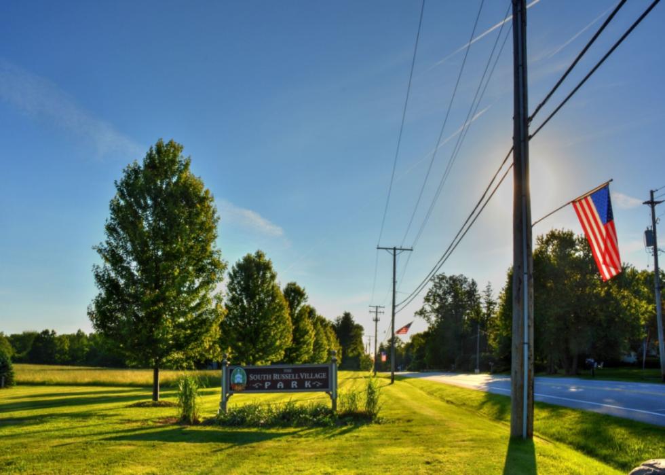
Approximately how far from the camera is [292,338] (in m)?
49.0

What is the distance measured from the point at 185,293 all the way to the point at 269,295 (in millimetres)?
17328

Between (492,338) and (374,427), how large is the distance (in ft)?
187

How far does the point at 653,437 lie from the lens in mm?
9992

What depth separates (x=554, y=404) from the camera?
1661cm

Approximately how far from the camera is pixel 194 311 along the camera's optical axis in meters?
19.2

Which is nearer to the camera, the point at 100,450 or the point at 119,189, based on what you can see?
the point at 100,450

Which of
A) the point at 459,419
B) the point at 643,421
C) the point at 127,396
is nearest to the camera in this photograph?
the point at 643,421

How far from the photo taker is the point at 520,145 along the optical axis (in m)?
10.7

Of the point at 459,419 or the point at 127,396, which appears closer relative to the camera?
the point at 459,419

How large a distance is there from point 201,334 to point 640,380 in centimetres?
3108

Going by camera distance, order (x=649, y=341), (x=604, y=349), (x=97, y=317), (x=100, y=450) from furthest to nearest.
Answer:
1. (x=649, y=341)
2. (x=604, y=349)
3. (x=97, y=317)
4. (x=100, y=450)

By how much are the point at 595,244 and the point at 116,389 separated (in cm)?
3050

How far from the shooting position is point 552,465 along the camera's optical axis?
8.03m

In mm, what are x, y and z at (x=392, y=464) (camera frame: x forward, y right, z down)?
(8141, 1014, 3827)

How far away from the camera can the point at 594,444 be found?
10.5m

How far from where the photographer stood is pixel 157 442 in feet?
33.0

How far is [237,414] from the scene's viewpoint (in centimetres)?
1352

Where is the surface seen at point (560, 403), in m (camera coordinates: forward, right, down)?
(16.73, 7.90, 5.77)

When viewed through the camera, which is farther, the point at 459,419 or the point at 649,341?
the point at 649,341

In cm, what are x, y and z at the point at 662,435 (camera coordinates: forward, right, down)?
(1007, 690, 414)

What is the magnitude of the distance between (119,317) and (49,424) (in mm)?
6334

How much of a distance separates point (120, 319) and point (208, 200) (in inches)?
230
